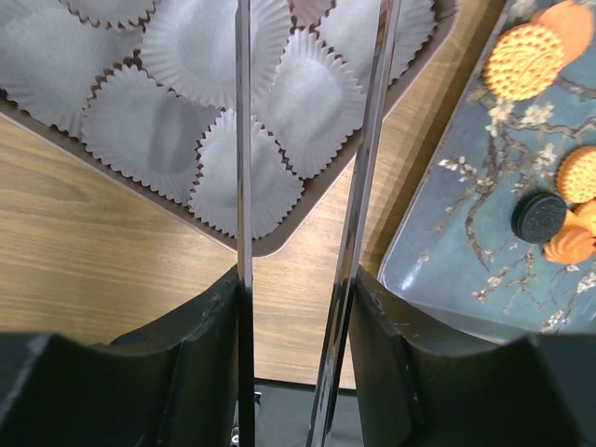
Input: To get the blue blossom-patterned tray at pixel column 456, row 261 onto the round orange cookie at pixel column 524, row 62, is the required image direction down or up?
(A) down
(B) up
Output: B
Input: Does the round orange cookie span more than 0.03 m in width?
(A) No
(B) Yes
Output: B
